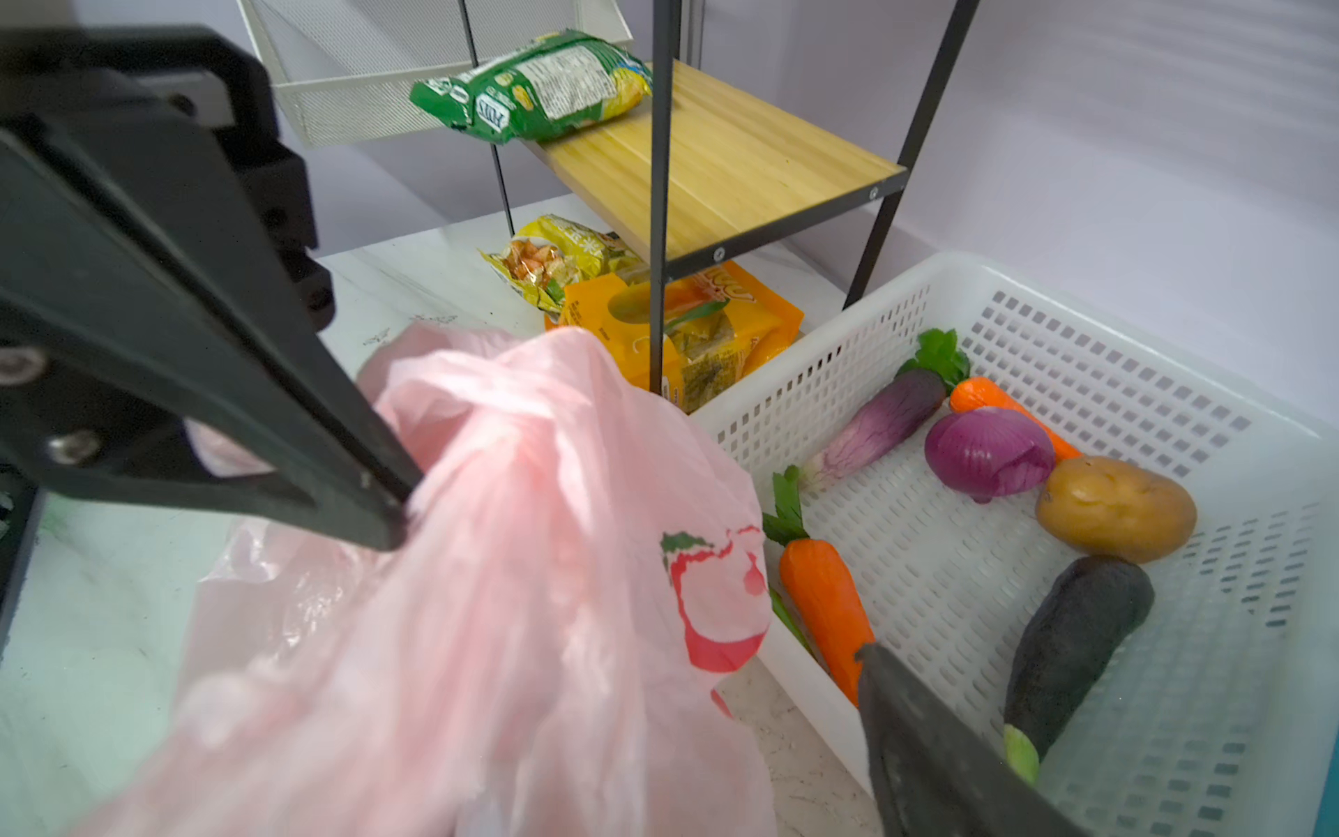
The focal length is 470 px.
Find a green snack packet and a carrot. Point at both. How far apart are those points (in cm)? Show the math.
Green snack packet: pixel (565, 82), depth ≈ 33.2 cm
Carrot: pixel (816, 577), depth ≈ 27.9 cm
Gap across the image ≈ 34.9 cm
Depth gap = 33.2 - 27.9 = 5.3 cm
Straight-line distance = √(gap across the image² + depth gap²) = √(34.9² + 5.3²) = 35.3 cm
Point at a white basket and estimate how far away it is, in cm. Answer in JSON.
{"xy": [1192, 748], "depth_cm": 20.2}
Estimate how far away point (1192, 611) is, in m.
0.26
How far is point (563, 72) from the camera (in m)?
0.33
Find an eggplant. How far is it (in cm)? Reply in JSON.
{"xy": [1095, 608], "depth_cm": 26.8}
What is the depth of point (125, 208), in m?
0.07
